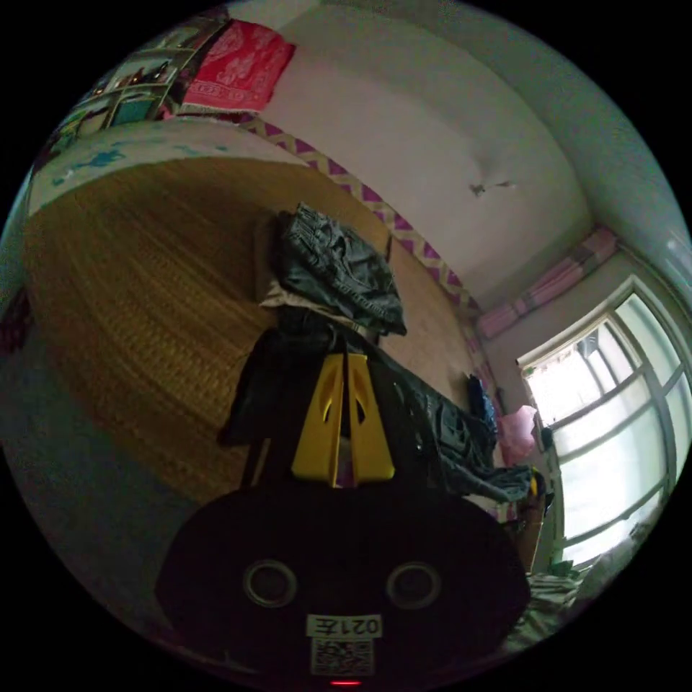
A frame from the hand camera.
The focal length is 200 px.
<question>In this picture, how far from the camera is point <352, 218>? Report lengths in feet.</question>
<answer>4.3</answer>
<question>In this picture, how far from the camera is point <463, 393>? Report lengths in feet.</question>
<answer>3.5</answer>
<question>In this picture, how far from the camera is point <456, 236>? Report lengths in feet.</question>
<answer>6.2</answer>
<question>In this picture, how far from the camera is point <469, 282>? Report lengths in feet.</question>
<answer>7.4</answer>
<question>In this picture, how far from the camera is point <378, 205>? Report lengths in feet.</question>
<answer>6.0</answer>
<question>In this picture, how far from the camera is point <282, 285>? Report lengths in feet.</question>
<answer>1.4</answer>
